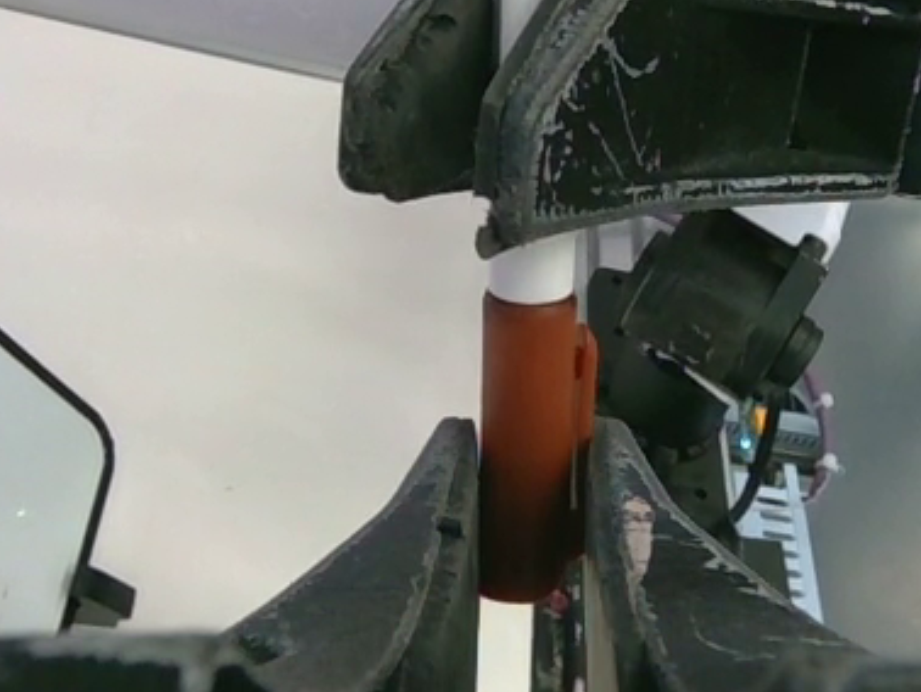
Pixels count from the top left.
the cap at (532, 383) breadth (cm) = 1.2
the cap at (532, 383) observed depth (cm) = 12.1
